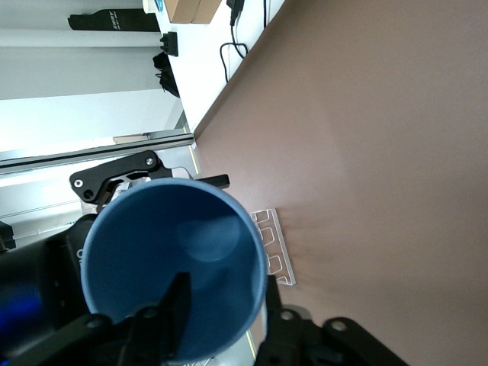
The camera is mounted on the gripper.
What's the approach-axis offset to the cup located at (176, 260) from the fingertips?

0.033 meters

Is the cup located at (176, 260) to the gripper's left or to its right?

left

